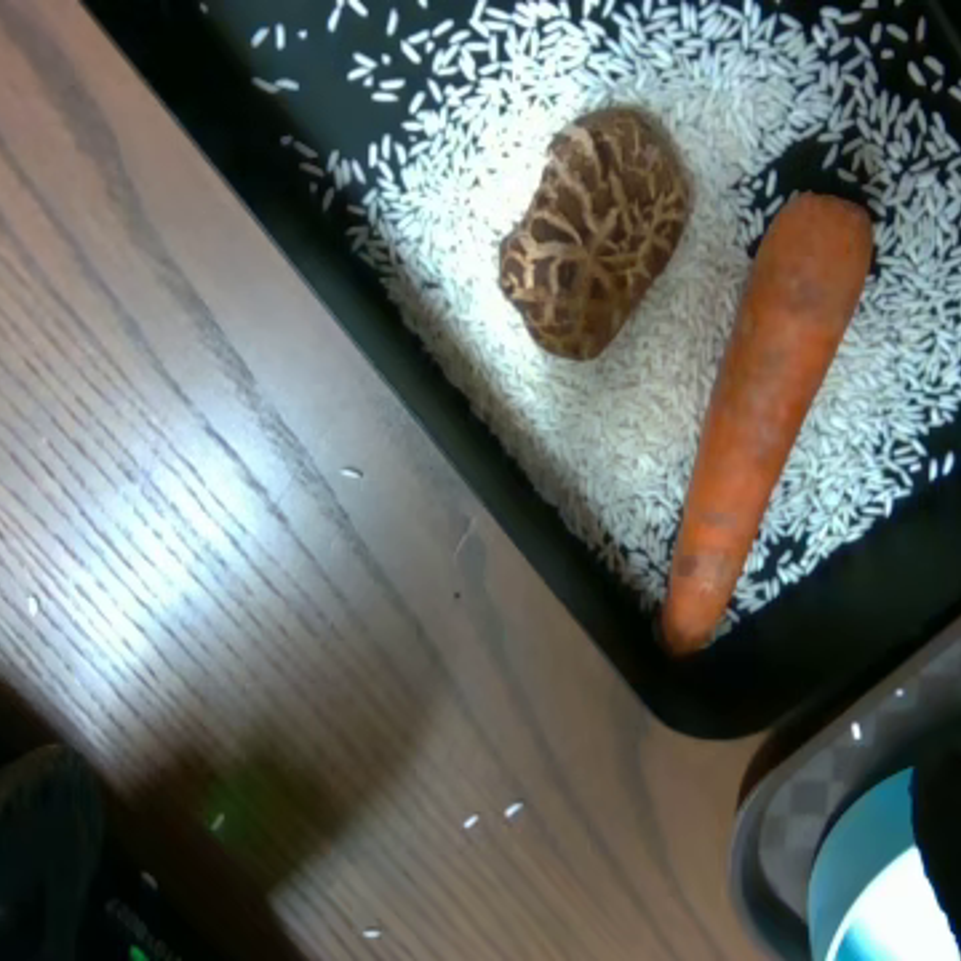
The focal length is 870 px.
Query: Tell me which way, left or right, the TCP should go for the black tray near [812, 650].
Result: right
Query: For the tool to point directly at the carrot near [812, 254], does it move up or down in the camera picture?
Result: up
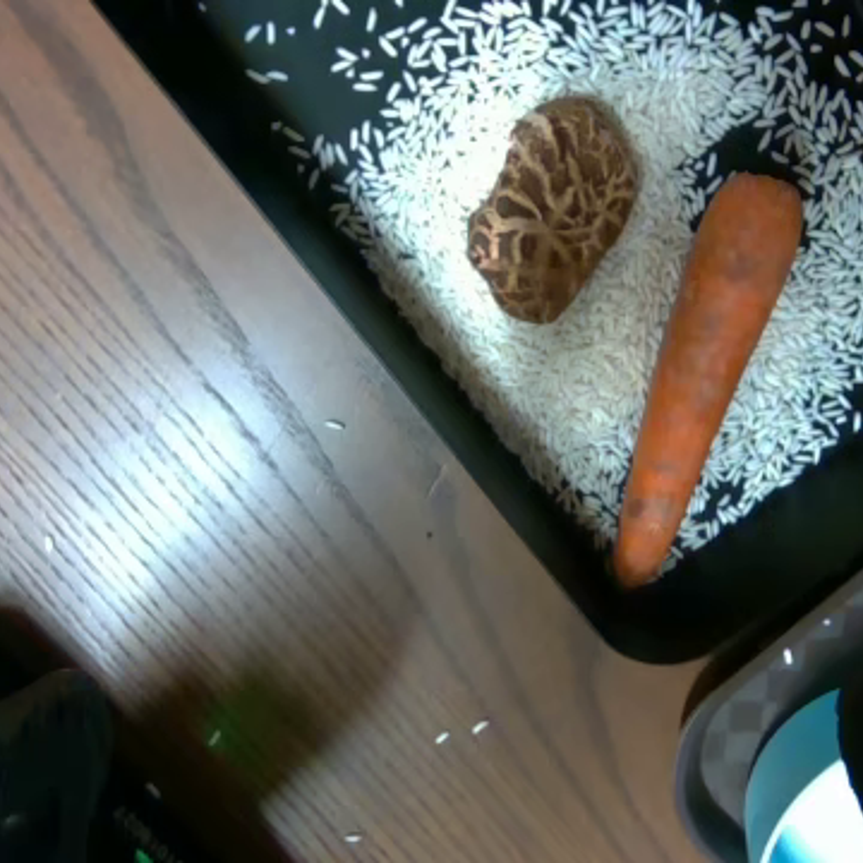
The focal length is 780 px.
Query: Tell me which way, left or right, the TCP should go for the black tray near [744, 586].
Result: right
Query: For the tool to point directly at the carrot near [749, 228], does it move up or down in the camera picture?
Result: up
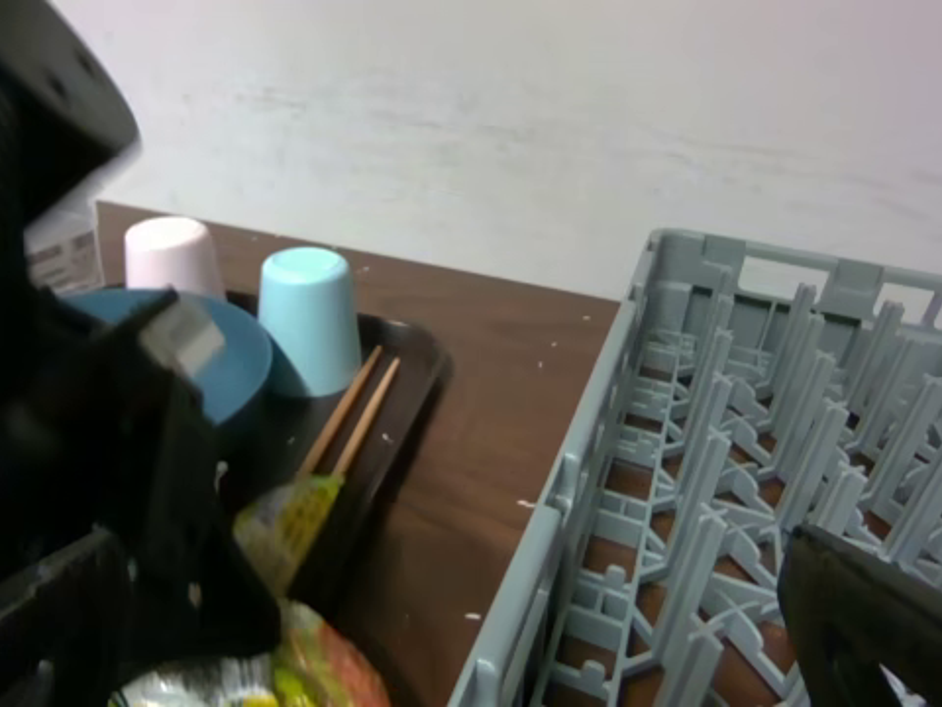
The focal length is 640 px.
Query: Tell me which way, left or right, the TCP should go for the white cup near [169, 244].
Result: left
